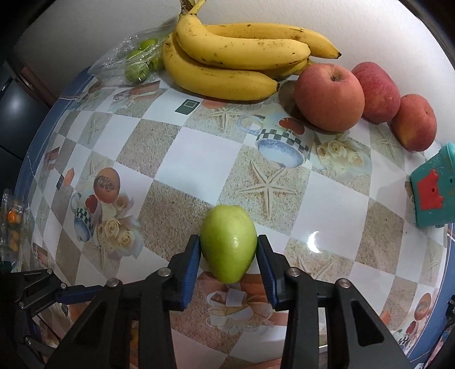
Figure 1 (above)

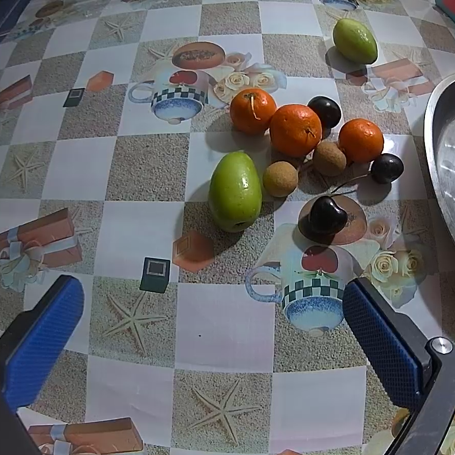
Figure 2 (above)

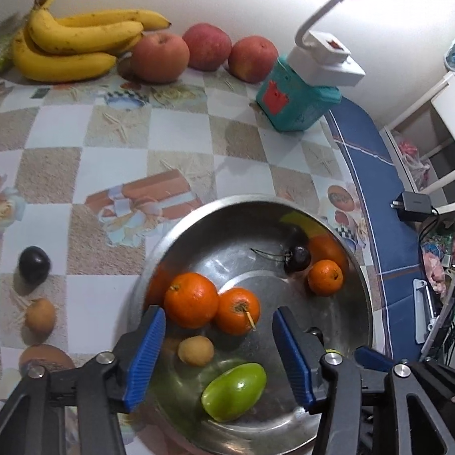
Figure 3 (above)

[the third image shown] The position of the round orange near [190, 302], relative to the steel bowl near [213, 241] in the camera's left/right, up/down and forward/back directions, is 1cm to the left, 4cm down and 5cm back.
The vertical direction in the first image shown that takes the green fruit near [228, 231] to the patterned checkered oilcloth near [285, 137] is up.
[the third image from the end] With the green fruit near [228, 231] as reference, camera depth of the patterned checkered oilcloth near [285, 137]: farther.
